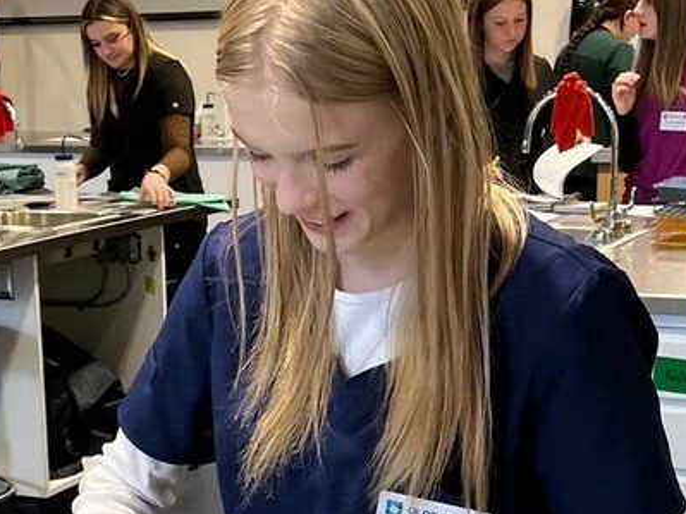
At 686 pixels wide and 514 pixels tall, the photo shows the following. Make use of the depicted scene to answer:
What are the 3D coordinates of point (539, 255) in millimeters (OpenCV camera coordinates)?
(141, -1, 991)

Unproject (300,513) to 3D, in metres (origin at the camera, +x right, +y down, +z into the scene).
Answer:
(-0.03, 0.20, 1.03)

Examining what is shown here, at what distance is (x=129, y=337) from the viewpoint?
4299 millimetres

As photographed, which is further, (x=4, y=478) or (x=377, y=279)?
(x=4, y=478)

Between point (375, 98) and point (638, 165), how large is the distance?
10.7 feet

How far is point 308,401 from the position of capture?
3.36 feet

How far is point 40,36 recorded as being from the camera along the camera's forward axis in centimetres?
676

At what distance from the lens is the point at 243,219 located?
44.2 inches

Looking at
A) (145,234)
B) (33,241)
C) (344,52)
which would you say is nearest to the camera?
(344,52)

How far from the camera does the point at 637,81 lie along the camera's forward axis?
157 inches

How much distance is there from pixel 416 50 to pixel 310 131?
9 cm

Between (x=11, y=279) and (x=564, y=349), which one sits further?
(x=11, y=279)

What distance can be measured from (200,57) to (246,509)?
552 centimetres

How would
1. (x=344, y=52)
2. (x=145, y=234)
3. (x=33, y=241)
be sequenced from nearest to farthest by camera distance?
(x=344, y=52) → (x=33, y=241) → (x=145, y=234)

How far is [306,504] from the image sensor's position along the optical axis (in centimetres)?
102

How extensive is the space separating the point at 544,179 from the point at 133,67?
1538 millimetres

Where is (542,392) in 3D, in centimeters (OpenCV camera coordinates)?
(14, 10, 97)

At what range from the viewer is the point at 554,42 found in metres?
6.03

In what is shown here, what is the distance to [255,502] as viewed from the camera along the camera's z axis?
1.05 metres

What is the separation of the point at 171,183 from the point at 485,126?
11.4ft

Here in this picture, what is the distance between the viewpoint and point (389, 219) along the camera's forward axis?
3.24ft

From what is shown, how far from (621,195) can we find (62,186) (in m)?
1.67
